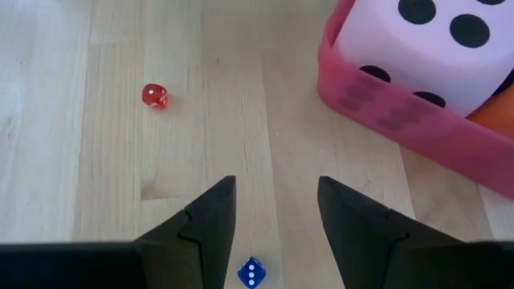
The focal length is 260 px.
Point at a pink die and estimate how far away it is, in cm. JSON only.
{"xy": [434, 48], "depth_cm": 12.2}
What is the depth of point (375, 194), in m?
0.18
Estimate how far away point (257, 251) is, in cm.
17.4
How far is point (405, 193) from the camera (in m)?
0.18
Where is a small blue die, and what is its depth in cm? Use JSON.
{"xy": [250, 274], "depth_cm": 16.1}
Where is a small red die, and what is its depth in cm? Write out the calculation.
Pixel: (154, 95)
Opposite edges: (152, 107), (158, 84)
Span in the image = sqrt((158 - 152)^2 + (107 - 84)^2) = 24 px
Real span ≈ 1.7 cm
Distance = focal length * real span / span in the image = 260 * 1.7 / 24 = 18.4 cm
